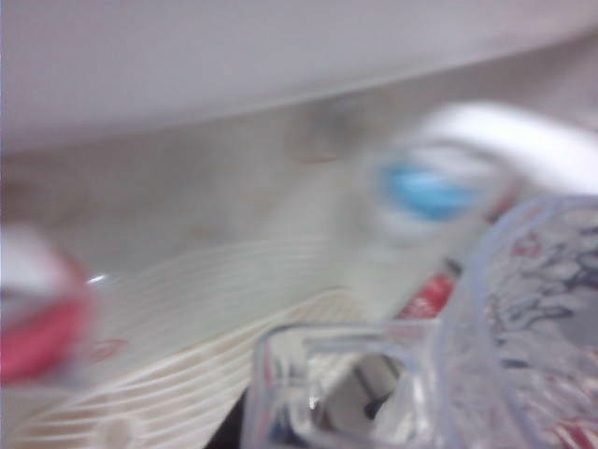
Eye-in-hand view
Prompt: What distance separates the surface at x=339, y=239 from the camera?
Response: 235 millimeters or so.

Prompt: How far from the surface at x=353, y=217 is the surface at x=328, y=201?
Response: approx 33 millimeters

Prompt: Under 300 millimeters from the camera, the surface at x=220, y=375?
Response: yes

